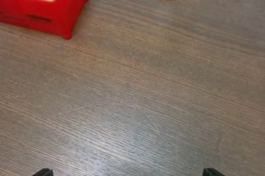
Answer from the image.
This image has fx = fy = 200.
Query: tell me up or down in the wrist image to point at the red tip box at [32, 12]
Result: up
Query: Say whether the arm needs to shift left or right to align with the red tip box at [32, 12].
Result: left
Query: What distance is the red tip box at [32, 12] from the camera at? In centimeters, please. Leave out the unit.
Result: 23.8
